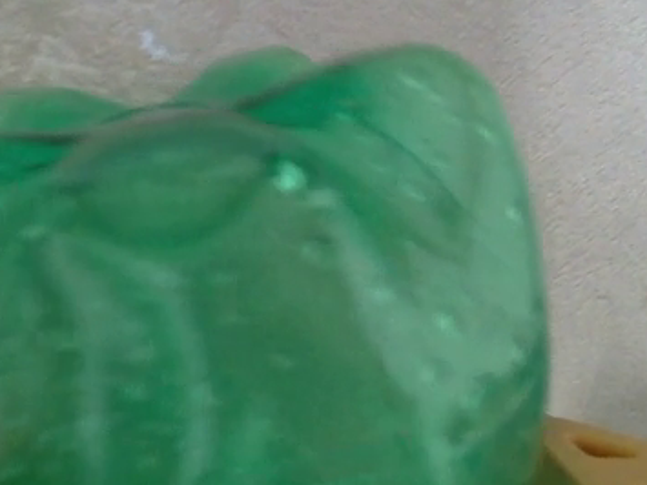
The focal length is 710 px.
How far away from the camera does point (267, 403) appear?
6.1 cm

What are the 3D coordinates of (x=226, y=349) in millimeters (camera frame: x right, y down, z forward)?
(-8, 9, 62)

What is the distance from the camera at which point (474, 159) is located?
0.422 ft

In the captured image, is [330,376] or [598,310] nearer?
[330,376]

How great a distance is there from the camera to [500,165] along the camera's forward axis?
132 mm

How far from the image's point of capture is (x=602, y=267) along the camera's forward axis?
0.151m

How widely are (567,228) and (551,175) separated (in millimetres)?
12

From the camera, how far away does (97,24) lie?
0.092 metres

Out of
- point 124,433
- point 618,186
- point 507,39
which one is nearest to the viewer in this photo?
point 124,433

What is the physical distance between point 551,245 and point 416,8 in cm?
5.4

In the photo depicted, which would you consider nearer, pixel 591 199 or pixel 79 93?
pixel 79 93

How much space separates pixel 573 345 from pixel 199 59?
9.6 centimetres

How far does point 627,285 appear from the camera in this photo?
0.156 m

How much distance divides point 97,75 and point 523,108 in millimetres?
79

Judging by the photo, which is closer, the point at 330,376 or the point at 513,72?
the point at 330,376

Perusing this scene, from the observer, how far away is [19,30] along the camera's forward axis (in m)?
0.087

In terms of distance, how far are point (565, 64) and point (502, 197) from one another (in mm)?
30

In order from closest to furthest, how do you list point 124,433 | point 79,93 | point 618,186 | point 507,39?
point 124,433
point 79,93
point 507,39
point 618,186

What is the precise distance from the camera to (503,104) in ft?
0.432

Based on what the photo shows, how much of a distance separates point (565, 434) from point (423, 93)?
0.060m

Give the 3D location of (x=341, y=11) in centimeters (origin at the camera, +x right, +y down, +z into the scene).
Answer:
(0.3, -3.7, 11.1)

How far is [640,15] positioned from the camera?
5.84 inches

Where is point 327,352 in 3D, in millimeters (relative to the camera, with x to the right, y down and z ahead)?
(0, 10, 65)
